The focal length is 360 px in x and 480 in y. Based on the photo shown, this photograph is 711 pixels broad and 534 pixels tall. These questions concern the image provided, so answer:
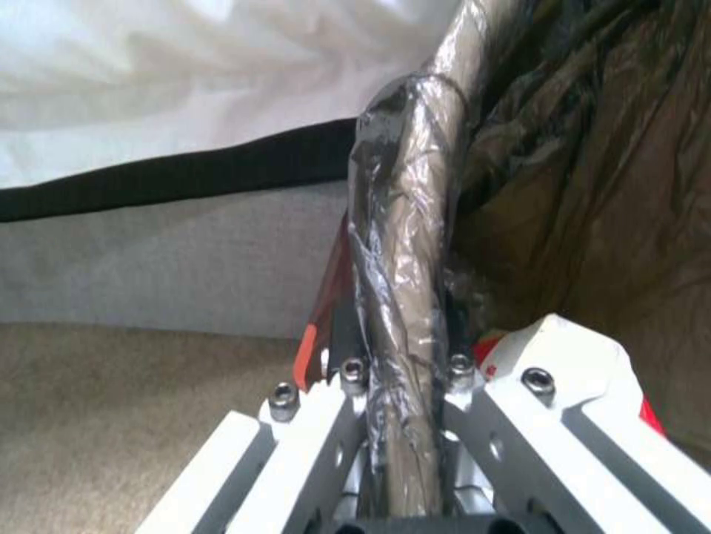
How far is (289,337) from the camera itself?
1.391 feet

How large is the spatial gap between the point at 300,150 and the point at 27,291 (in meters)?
0.375

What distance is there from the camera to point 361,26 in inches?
7.43

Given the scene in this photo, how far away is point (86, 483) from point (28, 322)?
0.185 meters

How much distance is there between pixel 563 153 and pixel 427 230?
0.134m

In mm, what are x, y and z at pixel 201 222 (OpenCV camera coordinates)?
(-136, -31, 319)

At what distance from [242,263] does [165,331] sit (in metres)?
0.164

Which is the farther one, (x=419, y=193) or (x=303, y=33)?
(x=303, y=33)

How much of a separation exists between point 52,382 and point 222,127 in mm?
368

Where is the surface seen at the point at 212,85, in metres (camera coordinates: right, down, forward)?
(-0.076, -0.073, 0.192)

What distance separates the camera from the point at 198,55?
17.7 cm

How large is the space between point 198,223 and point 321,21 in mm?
194

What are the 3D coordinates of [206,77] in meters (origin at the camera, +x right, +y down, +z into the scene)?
(-0.077, -0.075, 0.188)

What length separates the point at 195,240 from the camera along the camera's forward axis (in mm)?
334

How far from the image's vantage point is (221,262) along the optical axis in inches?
13.75

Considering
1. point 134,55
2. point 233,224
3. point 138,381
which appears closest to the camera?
point 134,55

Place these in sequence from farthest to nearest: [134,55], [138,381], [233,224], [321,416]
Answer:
1. [138,381]
2. [233,224]
3. [134,55]
4. [321,416]

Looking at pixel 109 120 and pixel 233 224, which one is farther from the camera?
pixel 233 224

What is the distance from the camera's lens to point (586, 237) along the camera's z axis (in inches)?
8.48

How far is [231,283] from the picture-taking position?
14.40 inches

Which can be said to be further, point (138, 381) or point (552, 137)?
point (138, 381)

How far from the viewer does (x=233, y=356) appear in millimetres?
431

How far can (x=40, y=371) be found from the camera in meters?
0.409
